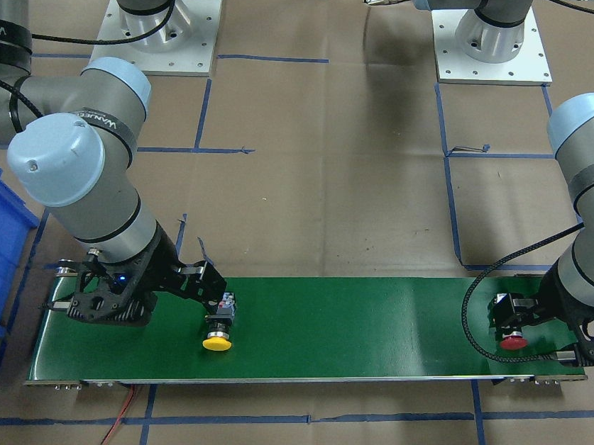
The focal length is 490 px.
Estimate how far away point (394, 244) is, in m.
0.88
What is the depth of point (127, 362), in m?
0.69
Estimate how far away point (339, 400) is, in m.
0.75
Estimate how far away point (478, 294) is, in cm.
77.4
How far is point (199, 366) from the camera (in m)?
0.70
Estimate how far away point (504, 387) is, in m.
0.77
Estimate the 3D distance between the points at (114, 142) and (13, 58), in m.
0.16
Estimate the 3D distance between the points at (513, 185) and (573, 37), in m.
0.46
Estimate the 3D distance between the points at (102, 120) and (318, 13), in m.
0.77
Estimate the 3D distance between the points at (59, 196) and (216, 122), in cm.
57.4
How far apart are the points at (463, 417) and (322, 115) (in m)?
0.62
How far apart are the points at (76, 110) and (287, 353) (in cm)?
42.5
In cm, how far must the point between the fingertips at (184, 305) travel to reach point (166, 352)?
8.5
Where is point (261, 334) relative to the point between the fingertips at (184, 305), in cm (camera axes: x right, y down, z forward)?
9.8, 5.2, 4.5
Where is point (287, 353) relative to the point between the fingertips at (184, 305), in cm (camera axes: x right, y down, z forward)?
13.8, 7.7, 3.1
